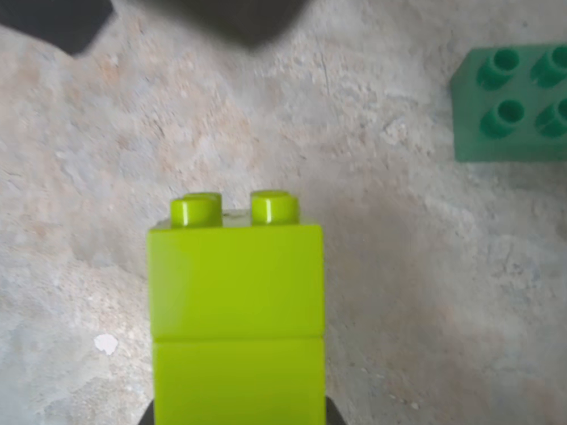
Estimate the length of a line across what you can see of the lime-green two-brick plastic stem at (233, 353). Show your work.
Real span ≈ 3.2 cm
Opposite edges: (153, 356), (323, 351)
Span in the image = sqrt((323 - 153)^2 + (356 - 351)^2) = 170 px
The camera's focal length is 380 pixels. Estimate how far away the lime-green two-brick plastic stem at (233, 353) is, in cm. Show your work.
Depth = focal length * real span / span in the image = 380 * 3.2 / 170 = 7.2 cm
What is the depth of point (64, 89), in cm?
18.3
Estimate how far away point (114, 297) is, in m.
0.158
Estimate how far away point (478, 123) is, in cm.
12.8
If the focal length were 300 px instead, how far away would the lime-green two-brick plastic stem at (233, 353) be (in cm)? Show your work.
Depth = focal length * real span / span in the image = 300 * 3.2 / 170 = 5.6 cm
